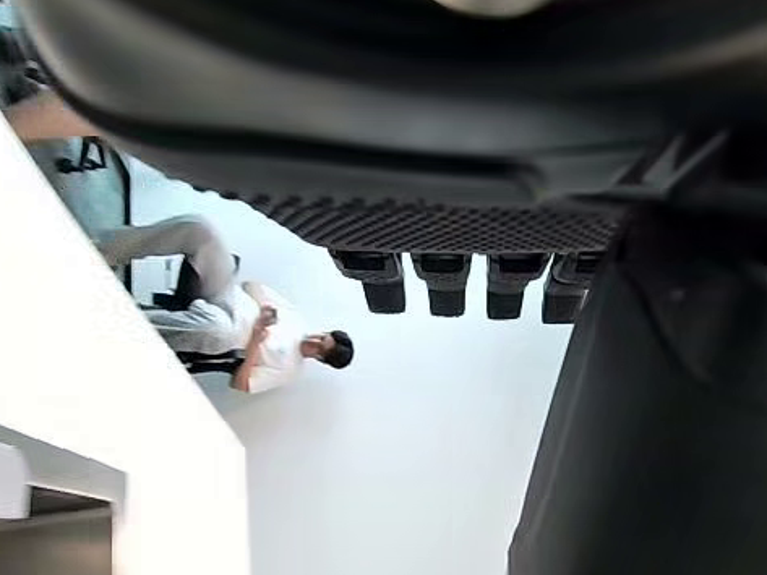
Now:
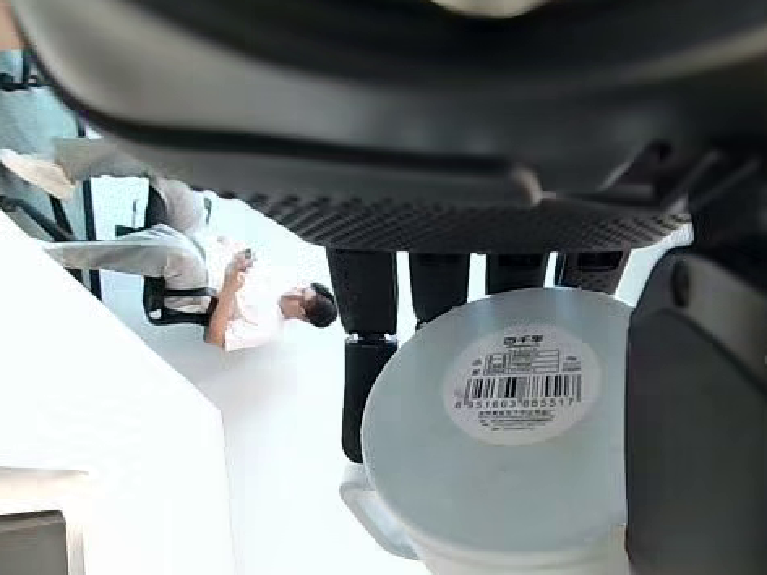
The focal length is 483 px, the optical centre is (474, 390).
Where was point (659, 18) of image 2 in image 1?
on the gripper
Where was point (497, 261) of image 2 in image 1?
on the gripper
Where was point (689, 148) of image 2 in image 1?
on the gripper
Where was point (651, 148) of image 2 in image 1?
on the gripper
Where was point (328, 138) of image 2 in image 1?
on the gripper
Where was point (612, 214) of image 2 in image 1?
on the gripper
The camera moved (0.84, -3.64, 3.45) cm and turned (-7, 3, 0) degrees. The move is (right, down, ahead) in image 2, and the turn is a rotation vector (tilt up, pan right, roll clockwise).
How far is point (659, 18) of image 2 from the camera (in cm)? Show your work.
Match in image 1: it moves with the camera, so can't triangulate
Depth by eye ~ 3.8 cm
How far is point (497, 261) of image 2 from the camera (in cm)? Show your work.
Match in image 1: it moves with the camera, so can't triangulate
Depth by eye ~ 12.3 cm
